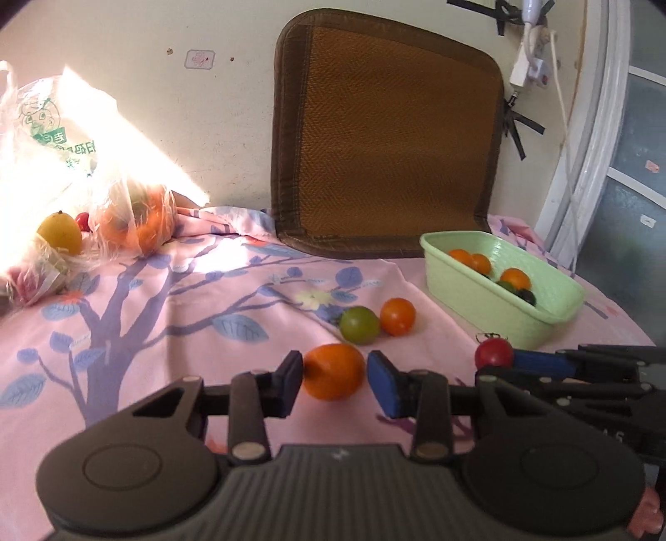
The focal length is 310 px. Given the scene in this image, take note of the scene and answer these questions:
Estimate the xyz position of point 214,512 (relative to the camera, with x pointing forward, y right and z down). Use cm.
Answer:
(4.0, -2.2, 3.9)

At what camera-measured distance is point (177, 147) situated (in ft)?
1.00

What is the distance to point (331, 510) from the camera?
0.139ft

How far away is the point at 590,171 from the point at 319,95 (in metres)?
0.62

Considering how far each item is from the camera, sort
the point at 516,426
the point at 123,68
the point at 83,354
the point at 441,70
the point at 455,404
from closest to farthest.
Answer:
the point at 516,426 → the point at 455,404 → the point at 83,354 → the point at 123,68 → the point at 441,70

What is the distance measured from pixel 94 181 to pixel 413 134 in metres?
0.40

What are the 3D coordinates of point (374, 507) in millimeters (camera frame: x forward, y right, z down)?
(43, 6, 38)

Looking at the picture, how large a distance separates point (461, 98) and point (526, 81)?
0.15 meters

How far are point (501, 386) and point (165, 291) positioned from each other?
0.783ft

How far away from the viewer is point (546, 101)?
454 millimetres

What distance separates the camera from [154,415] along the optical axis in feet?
0.23

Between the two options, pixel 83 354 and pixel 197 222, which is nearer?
pixel 83 354

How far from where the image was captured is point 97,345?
0.16 metres

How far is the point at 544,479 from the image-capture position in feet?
0.14

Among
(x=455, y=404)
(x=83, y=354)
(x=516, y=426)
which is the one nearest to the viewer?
(x=516, y=426)

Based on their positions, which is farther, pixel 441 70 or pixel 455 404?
pixel 441 70

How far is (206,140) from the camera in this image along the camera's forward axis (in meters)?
0.32

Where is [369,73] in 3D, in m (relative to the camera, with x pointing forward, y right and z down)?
(0.322, 0.037, -0.267)

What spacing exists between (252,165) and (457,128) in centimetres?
30.4

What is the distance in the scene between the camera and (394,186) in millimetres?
423

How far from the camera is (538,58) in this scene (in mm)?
328

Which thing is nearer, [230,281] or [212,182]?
[230,281]

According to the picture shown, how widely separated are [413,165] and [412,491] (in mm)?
433
